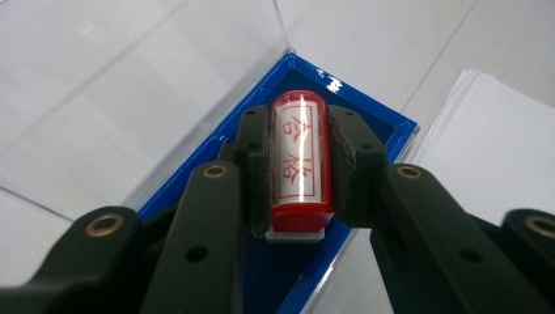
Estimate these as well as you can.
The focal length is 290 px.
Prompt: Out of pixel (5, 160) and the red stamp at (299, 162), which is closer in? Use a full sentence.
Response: Of pixel (5, 160) and the red stamp at (299, 162), the one in front from the camera's view is the red stamp at (299, 162).

